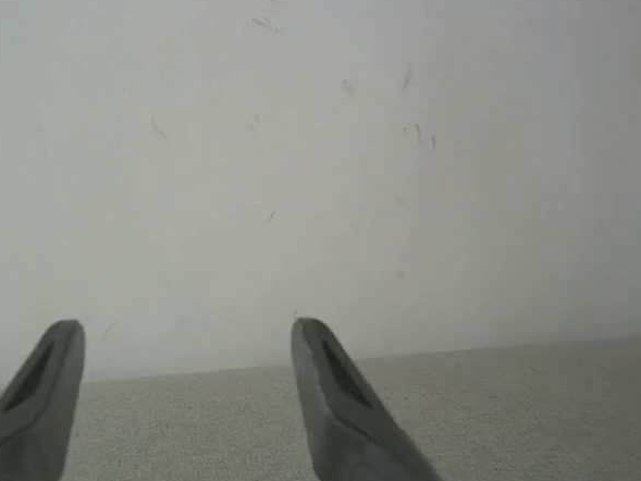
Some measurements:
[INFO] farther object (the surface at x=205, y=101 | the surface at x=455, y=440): The surface at x=205, y=101
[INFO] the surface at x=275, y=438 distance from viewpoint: 38.9 centimeters
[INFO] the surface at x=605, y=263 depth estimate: 73.1 centimeters
